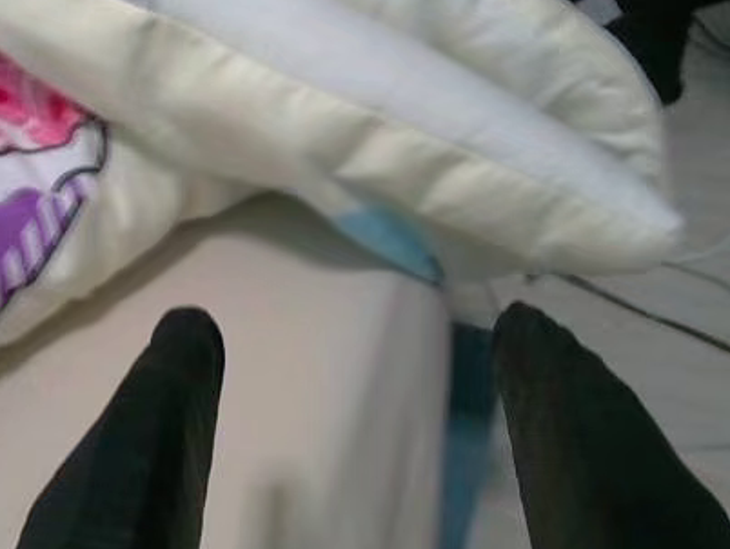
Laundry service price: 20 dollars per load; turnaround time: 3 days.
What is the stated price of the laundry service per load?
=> 20 dollars per load
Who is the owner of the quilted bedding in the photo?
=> The photo does not show that.
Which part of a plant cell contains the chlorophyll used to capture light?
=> The chloroplast
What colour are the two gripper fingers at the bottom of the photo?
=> The two gripper fingers are black.
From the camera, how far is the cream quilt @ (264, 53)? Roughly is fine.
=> It's roughly 227mm from the lens.
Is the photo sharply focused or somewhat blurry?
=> It is somewhat blurry.
